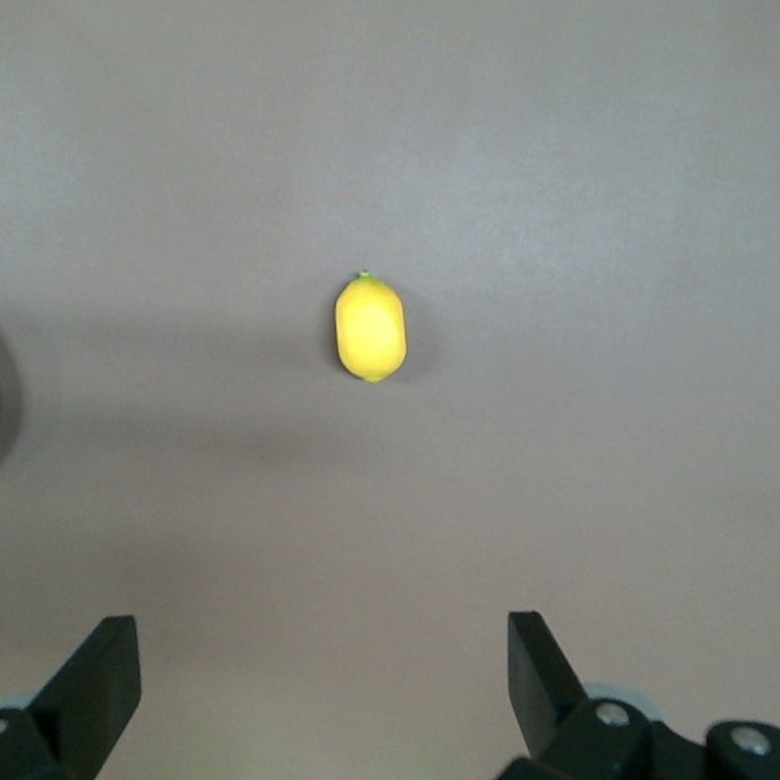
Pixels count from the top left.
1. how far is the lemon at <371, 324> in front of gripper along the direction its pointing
35.1 cm along the approach axis.
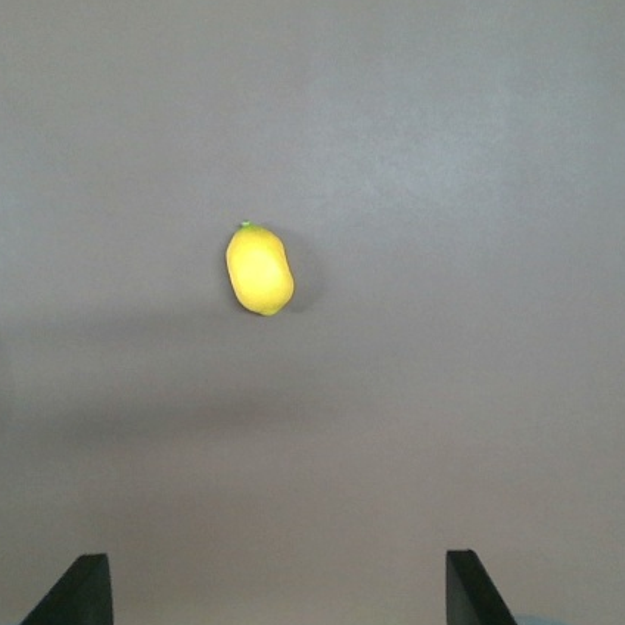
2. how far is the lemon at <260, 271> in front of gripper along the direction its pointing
37.6 cm along the approach axis.
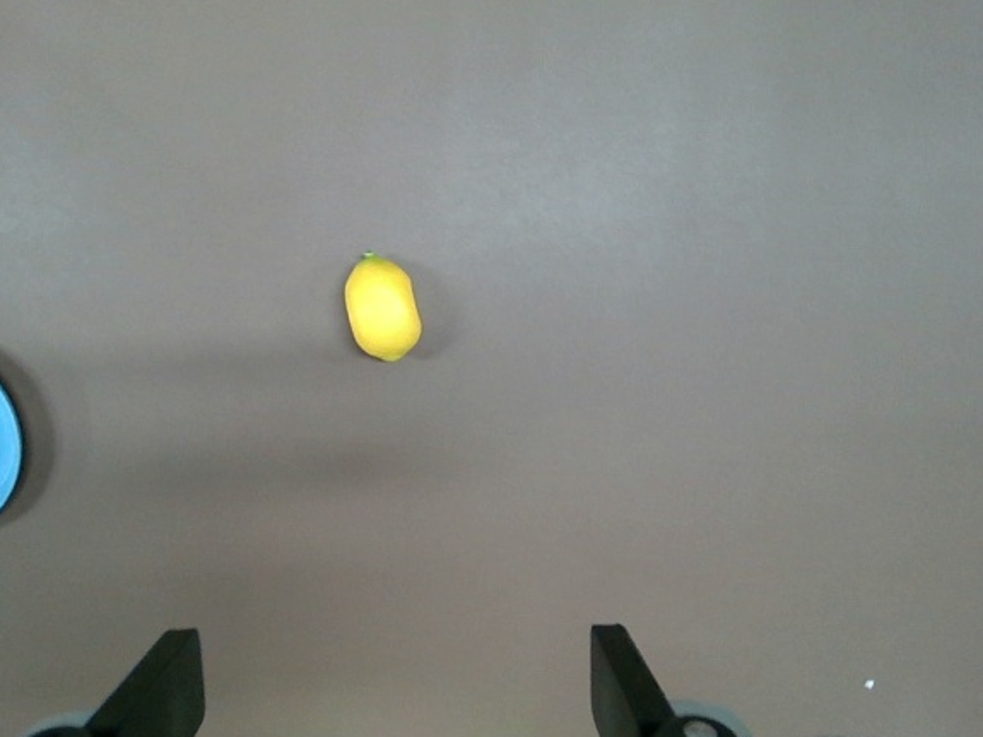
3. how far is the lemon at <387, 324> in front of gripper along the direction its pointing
37.9 cm along the approach axis.
